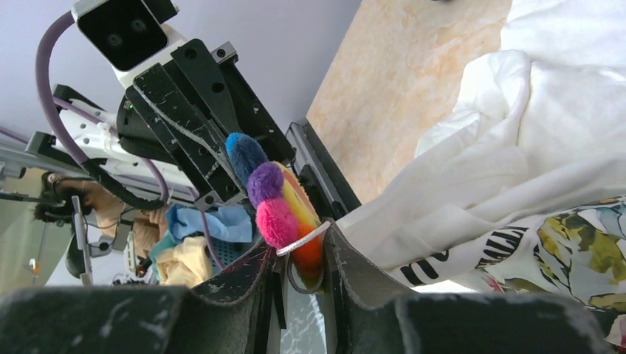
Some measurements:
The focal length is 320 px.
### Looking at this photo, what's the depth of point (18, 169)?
About 70.7 cm.

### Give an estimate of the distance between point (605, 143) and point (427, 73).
About 24.2 cm.

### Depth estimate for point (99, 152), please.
About 38.1 cm.

